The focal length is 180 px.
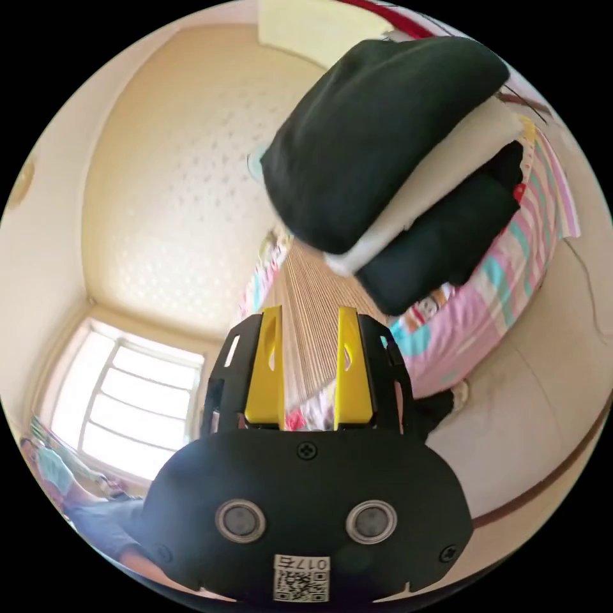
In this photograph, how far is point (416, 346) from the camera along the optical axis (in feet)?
0.972
